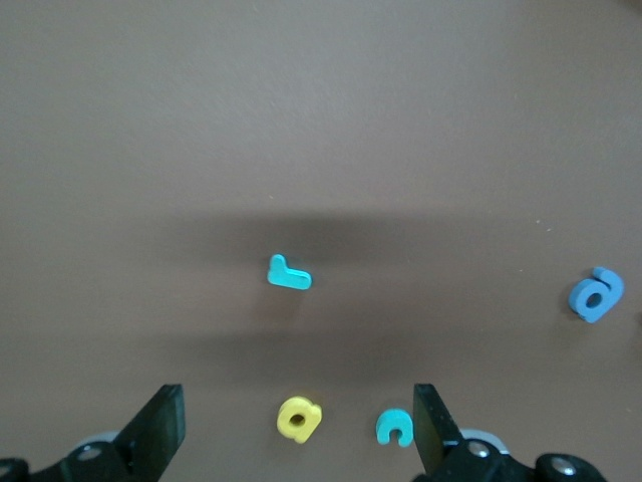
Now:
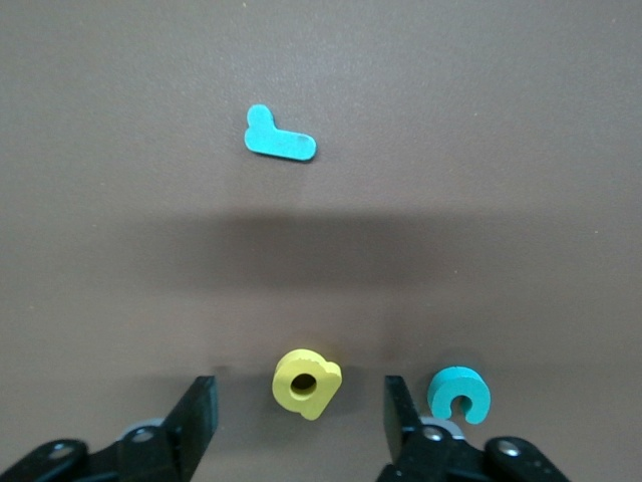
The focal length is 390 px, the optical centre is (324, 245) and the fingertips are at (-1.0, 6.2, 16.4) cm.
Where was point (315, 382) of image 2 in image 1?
[304, 419]
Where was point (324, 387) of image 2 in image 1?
[310, 422]
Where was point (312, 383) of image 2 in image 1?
[302, 419]
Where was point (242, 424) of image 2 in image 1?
[253, 449]
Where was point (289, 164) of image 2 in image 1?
[293, 291]
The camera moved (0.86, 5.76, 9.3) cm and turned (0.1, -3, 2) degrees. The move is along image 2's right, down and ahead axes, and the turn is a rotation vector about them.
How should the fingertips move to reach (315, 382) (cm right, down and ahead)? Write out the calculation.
In image 1: (304, 419)
Lens distortion: small
Corrected for the turn = (304, 419) rotated by (-0.1, 3, -2) degrees = (331, 420)
Shift in y = 420 − 382 = 38 px
Pixels from centre = 420 − 245 = 175 px
Depth = (focal length × move down − pixels from centre × move ahead) / shift = (390 × 5.76 − 175 × 9.3) / 38 = (2246.4 − 1627.5) / 38 = 618.9 / 38 = 16.3 cm
Right of the camera = (x − centre x) × depth / focal length = (315 − 324) × 16.3 / 390 = -0.4 cm
Down from the camera = (y − centre y) × depth / focal length = (382 − 245) × 16.3 / 390 = 5.7 cm
From the fingertips = (right, down, depth) − fingertips = (-0.4, 5.7, 16.3) − (-1.0, 6.2, 16.4) = (0.6, -0.5, -0.1) cm
Between the fingers? yes
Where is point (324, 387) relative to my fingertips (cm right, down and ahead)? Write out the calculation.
In image 1: (310, 422)
Lens distortion: small
Corrected for the turn = (310, 422) rotated by (-0.1, 3, -2) degrees = (337, 423)
Shift in y = 423 − 387 = 36 px
Pixels from centre = 423 − 245 = 178 px
Depth = (focal length × move down − pixels from centre × move ahead) / shift = (390 × 5.76 − 178 × 9.3) / 36 = (2246.4 − 1655.4) / 36 = 591 / 36 = 16.4 cm
Right of the camera = (x − centre x) × depth / focal length = (324 − 324) × 16.4 / 390 = 0.0 cm
Down from the camera = (y − centre y) × depth / focal length = (387 − 245) × 16.4 / 390 = 6.0 cm
From the fingertips = (right, down, depth) − fingertips = (0.0, 6.0, 16.4) − (-1.0, 6.2, 16.4) = (1.0, -0.2, 0.0) cm
Between the fingers? yes
